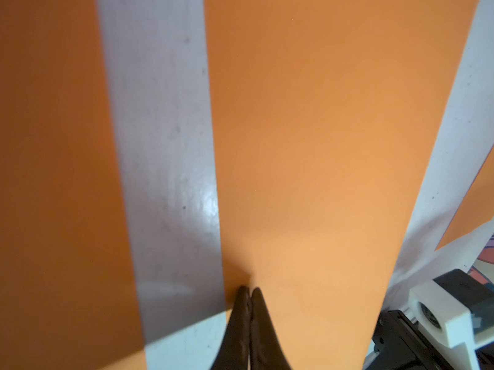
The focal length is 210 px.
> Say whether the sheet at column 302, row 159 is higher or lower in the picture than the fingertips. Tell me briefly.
In the picture, the sheet at column 302, row 159 appears higher than the fingertips.
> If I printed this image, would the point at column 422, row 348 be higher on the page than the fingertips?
No.
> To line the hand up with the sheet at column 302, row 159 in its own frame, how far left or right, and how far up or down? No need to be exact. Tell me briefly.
Go 21 mm right and 60 mm up.
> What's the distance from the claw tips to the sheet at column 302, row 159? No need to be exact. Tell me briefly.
Around 64 mm, I'd say.
